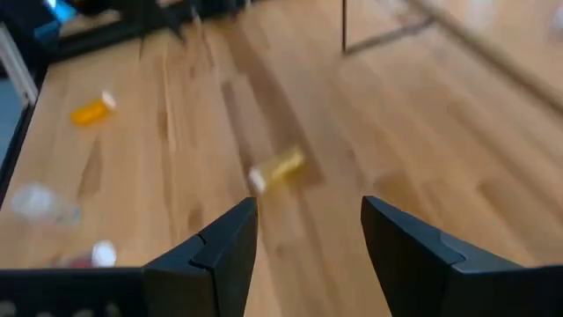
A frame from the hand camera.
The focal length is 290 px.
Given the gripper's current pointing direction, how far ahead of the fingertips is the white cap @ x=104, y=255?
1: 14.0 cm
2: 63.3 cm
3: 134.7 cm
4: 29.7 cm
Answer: 1
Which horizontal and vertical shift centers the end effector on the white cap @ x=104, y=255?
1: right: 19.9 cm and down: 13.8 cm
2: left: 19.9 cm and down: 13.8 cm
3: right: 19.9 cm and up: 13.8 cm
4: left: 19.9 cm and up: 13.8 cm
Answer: 2
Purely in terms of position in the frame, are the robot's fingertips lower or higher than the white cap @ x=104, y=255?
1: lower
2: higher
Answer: 2
